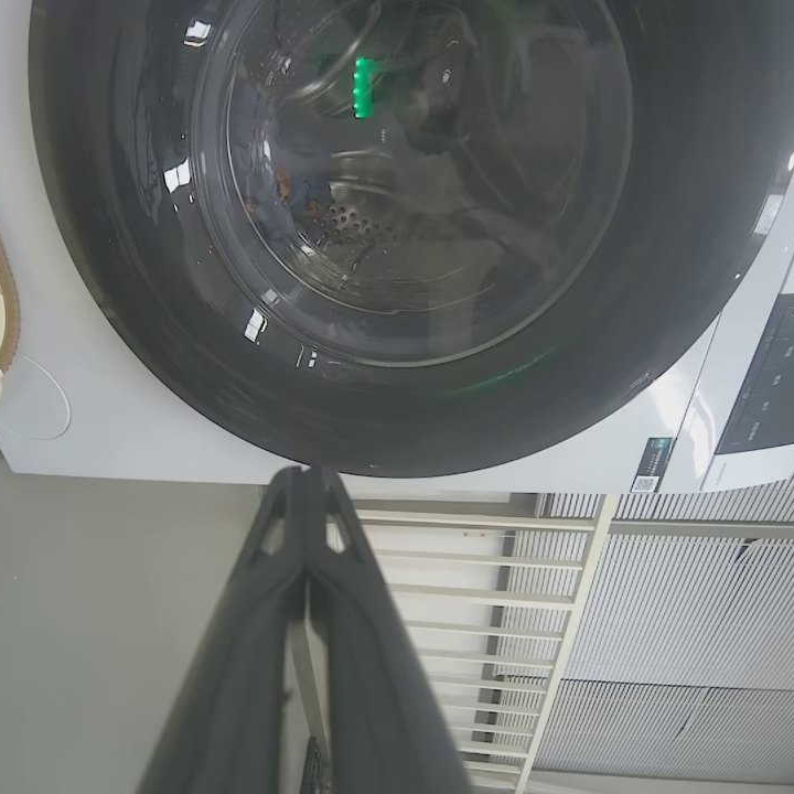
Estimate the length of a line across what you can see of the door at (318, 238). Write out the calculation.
Real size: about 44.5 cm
Edge pixels: (64, 238), (759, 238)
Apparent size = 759 - 64 = 695 px
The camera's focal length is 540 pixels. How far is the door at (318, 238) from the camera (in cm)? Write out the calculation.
Depth = focal length * real size / apparent size = 540 * 44.5 / 695 = 34.6 cm
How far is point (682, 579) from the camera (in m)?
1.219
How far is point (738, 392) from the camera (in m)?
0.412
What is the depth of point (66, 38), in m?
0.310
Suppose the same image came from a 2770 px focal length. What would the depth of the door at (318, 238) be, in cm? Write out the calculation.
Depth = focal length * real size / apparent size = 2770 * 44.5 / 695 = 177.4 cm
